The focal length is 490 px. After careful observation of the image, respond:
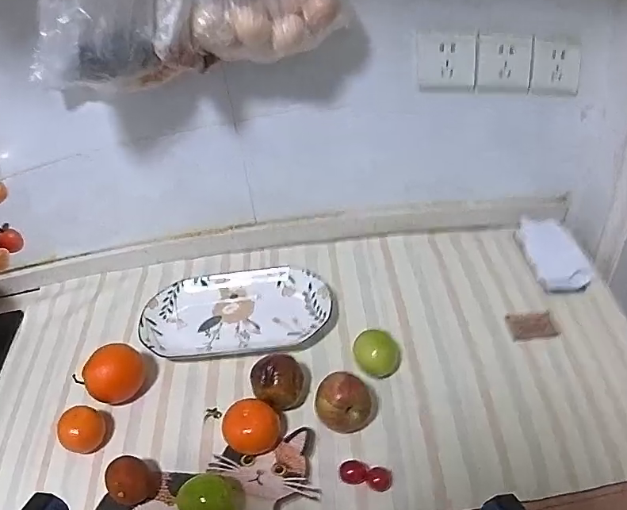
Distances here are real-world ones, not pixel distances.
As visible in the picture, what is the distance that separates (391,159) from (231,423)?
0.463 m

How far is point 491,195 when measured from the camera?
2.624ft

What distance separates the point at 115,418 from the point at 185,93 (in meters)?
0.454

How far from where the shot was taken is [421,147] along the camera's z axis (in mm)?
740

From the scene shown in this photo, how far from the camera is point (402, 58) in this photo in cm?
64.5

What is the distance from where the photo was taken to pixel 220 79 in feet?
2.124

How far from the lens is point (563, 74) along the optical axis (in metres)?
0.653

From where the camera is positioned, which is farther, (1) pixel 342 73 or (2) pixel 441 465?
(1) pixel 342 73

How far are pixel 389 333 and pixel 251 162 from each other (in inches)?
12.81

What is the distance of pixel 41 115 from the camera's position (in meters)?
0.634

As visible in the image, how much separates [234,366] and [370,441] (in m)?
0.210

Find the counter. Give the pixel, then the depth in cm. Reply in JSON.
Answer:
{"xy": [475, 327], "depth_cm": 64.6}

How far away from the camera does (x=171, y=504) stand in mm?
475

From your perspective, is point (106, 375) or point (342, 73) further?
point (342, 73)

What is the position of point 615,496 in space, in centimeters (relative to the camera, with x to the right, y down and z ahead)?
(35.2, 24.9, 42.9)

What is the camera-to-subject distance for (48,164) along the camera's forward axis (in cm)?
68.7

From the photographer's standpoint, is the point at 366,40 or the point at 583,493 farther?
the point at 366,40

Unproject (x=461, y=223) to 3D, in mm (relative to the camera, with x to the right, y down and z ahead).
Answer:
(252, -61, 814)
